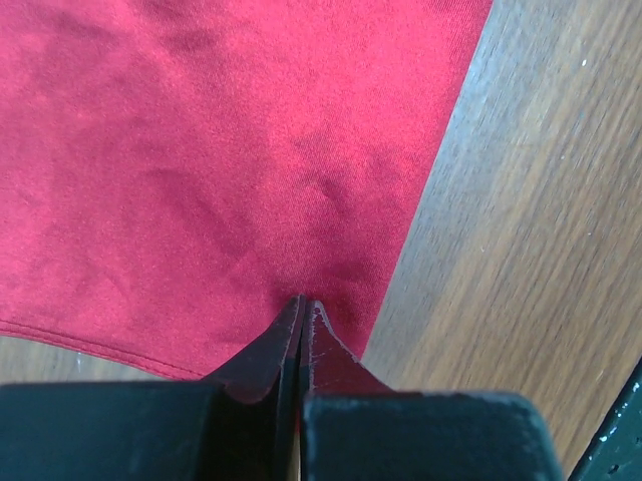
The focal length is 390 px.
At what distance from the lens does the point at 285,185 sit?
146mm

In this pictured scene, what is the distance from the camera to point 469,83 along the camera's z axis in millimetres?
145

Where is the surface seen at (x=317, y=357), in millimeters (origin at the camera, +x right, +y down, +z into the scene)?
(-2, 26, 89)

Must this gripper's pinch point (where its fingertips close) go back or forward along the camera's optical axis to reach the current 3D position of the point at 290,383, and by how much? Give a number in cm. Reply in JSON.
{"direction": "back", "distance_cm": 6.8}

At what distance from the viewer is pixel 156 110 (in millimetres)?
138

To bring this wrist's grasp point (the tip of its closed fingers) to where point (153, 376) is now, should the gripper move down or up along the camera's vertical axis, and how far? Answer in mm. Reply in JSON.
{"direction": "down", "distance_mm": 32}

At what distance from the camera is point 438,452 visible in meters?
0.030

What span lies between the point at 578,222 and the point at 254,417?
0.165 meters

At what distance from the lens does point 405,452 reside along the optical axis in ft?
0.099

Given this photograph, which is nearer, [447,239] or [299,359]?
[299,359]

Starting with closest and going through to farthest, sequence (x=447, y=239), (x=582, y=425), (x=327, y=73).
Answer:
1. (x=327, y=73)
2. (x=447, y=239)
3. (x=582, y=425)

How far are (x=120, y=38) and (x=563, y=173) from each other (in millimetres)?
172

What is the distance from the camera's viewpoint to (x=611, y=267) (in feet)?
0.548

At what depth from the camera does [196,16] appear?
13.1cm

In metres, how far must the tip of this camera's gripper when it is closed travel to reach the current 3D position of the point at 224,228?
0.043

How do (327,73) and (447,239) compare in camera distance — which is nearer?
(327,73)

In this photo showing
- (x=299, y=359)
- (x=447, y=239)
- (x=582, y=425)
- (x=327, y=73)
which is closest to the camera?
(x=299, y=359)

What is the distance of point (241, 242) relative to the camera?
151 millimetres

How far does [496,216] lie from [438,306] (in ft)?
0.144

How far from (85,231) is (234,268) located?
0.057 m

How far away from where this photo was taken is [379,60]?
13.7cm

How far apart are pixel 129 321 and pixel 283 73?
11.3 cm

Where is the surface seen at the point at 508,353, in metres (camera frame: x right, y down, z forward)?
(0.081, 0.049, 0.174)

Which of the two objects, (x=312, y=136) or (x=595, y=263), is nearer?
(x=312, y=136)

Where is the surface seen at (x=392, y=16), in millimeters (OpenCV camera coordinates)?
(22, -78, 133)

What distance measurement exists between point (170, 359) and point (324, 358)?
99 mm

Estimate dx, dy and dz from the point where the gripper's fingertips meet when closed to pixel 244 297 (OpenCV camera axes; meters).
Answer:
(-0.025, -0.003, 0.007)
